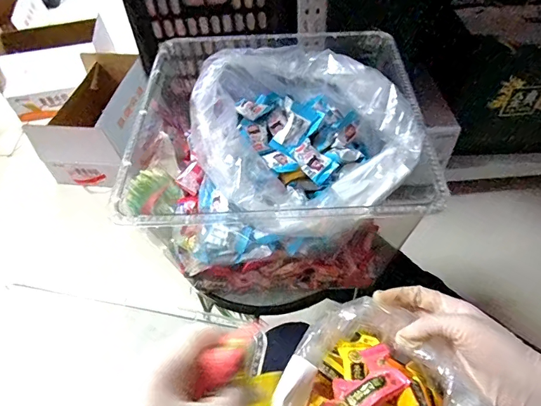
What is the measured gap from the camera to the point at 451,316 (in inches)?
13.11

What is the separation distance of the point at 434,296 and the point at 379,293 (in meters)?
0.049

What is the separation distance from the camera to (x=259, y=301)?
496 millimetres

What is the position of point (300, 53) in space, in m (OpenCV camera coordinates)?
(0.033, -0.162, 0.431)

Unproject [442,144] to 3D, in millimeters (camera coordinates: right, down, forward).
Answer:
(413, -139, 947)

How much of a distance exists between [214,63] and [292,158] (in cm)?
12.3

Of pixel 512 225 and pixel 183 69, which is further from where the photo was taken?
pixel 512 225

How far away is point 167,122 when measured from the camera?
0.547 m

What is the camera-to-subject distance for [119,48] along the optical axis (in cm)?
145.8

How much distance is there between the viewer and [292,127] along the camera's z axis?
16.33 inches

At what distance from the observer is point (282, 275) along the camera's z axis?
1.533 feet

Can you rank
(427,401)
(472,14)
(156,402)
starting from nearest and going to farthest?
(156,402) → (427,401) → (472,14)

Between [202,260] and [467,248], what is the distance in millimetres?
912

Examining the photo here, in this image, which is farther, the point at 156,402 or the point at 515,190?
the point at 515,190

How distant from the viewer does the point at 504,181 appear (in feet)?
3.377

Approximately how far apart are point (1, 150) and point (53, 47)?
1.213ft

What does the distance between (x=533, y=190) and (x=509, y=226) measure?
4.39 inches

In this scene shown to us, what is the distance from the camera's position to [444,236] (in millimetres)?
1111

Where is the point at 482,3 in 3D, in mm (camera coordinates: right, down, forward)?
(488, -459, 905)

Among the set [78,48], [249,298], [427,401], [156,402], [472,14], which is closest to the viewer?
[156,402]

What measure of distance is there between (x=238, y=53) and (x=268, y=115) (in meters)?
0.078

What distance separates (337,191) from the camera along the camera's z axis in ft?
1.234

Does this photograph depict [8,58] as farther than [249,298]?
Yes
